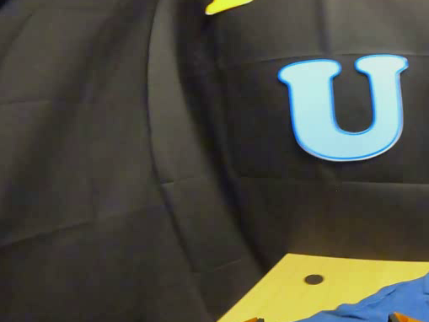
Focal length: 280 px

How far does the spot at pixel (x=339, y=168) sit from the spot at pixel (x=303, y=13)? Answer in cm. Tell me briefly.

Around 53.8 cm.

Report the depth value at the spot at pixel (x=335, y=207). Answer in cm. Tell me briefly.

The camera is 70.2 cm from the spot at pixel (x=335, y=207).

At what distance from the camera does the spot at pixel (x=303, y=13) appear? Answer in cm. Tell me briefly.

The depth is 65.9 cm.

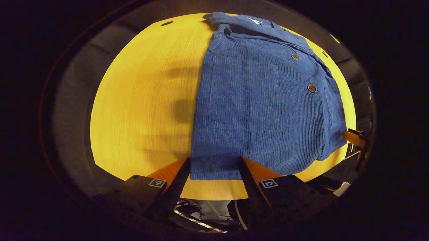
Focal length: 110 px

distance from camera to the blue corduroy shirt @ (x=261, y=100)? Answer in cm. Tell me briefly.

Looks like 15.3 cm.

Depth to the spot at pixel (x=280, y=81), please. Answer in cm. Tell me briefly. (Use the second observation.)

Its depth is about 15.4 cm.

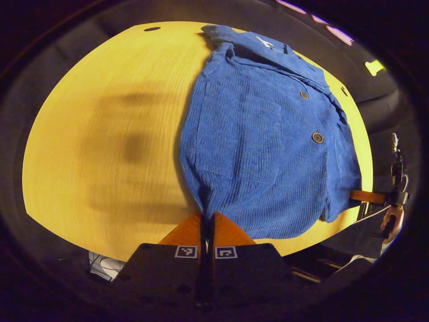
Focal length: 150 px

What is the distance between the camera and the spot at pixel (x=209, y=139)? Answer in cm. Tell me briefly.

Looks like 16.0 cm.

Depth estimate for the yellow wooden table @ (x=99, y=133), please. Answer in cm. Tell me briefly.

Estimated at 14.5 cm.

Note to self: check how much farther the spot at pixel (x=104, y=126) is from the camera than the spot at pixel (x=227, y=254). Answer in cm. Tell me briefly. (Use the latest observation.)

It's 8.1 cm deeper.

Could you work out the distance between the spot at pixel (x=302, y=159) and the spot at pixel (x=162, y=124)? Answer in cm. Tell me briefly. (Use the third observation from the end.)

It's about 50.4 cm.

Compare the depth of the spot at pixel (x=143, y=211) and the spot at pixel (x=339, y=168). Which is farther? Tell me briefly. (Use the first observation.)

It would be the spot at pixel (x=143, y=211).

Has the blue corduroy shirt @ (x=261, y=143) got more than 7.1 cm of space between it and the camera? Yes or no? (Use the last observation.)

yes

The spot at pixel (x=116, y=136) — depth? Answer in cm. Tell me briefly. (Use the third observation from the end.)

Maybe 86.4 cm.

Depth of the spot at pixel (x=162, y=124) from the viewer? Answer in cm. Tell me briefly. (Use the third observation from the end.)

I'd estimate 94.4 cm.

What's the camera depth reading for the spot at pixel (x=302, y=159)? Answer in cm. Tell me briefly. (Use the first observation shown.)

It's roughly 74.3 cm from the lens.

